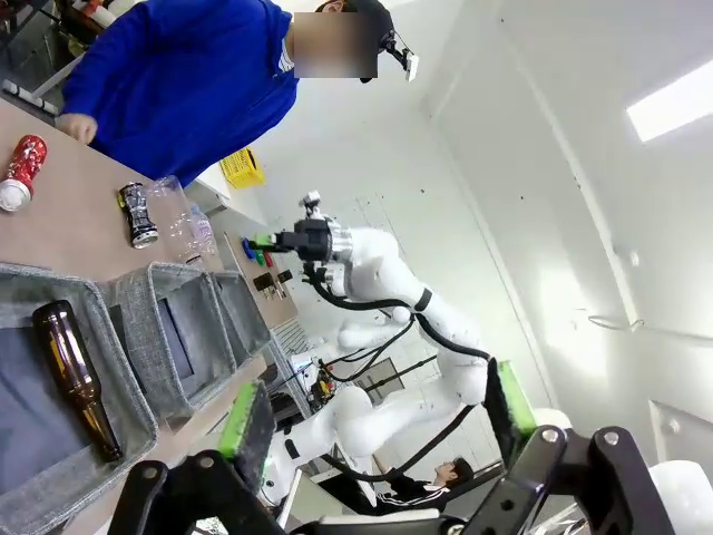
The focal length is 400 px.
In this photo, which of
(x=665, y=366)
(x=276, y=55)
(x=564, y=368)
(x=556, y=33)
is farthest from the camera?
(x=564, y=368)

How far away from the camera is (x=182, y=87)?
0.795m

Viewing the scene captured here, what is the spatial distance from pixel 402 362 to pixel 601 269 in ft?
6.036

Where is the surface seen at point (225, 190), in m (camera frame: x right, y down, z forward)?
(-0.712, -0.454, 2.061)

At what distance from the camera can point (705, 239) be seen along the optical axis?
1.302 metres

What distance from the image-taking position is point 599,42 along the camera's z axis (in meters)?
1.415

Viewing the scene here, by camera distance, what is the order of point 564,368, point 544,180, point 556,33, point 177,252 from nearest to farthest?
point 177,252 < point 556,33 < point 544,180 < point 564,368

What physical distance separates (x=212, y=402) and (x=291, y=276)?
252.7 cm

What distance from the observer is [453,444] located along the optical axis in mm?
3632

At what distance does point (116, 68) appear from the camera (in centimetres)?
67.7

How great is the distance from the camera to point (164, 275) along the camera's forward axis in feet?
1.967

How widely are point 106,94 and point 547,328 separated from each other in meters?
3.509

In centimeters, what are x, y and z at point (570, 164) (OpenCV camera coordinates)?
(122.0, -63.1, 203.9)

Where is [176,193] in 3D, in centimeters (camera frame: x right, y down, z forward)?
(-45.3, -20.2, 92.5)

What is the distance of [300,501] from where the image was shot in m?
1.076

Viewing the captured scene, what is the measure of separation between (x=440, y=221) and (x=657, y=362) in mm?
2293

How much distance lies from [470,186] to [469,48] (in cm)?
139.4

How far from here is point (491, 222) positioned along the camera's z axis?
3509mm

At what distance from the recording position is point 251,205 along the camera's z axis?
2.964m

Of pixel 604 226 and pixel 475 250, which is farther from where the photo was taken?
pixel 475 250

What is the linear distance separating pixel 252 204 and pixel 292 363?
4.859 ft

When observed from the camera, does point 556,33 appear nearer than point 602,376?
Yes

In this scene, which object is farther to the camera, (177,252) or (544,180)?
(544,180)
